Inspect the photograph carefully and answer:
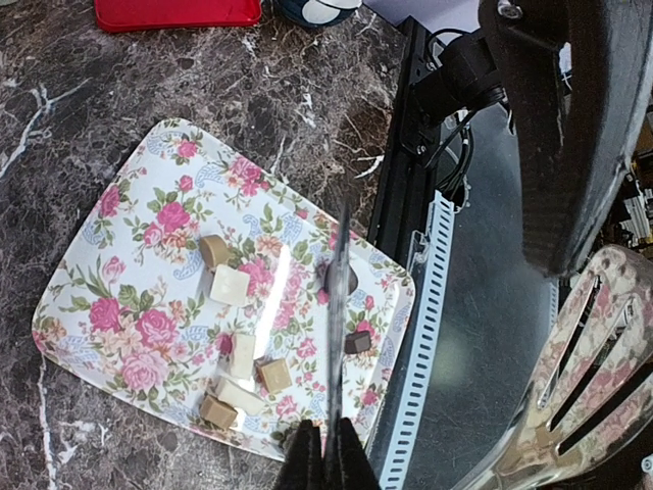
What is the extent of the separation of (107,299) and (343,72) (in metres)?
0.355

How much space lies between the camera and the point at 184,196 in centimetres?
26.6

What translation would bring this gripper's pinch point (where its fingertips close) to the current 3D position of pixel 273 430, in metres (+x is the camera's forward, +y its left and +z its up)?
(0.172, 0.039, -0.099)

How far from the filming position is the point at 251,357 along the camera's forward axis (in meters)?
0.248

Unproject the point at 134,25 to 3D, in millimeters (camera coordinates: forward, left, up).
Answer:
(255, 174, 209)

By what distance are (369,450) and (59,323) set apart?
11.78 inches

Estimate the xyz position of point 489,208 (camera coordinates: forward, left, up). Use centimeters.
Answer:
(49.3, -26.4, 5.8)

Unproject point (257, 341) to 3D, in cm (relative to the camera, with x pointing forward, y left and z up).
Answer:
(27.3, 4.8, -7.7)

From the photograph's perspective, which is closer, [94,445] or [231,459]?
[94,445]

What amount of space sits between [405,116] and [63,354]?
0.441 m

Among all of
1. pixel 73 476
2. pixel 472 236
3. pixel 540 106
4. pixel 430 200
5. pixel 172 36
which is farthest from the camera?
pixel 472 236

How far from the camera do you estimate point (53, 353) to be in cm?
18.4

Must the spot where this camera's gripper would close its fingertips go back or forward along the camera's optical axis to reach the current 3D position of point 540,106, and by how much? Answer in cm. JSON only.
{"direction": "back", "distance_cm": 2.7}

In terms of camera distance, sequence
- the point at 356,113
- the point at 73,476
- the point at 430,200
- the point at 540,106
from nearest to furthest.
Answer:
the point at 540,106 → the point at 73,476 → the point at 356,113 → the point at 430,200

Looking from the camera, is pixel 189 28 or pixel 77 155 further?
pixel 189 28

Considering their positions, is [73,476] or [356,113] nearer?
[73,476]

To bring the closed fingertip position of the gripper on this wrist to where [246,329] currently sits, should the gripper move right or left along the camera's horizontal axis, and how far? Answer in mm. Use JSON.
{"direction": "left", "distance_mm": 59}

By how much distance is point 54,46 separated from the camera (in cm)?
22.1

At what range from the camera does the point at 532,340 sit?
50.3cm

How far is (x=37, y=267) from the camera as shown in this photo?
0.199m

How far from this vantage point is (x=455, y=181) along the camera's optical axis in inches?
17.94

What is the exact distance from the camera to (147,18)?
27.2cm

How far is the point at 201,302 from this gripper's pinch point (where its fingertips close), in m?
0.189

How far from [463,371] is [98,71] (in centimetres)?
51.4

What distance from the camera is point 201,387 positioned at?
9.58 inches

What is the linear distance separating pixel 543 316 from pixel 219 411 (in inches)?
22.67

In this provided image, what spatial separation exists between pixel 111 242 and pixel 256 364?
0.485ft
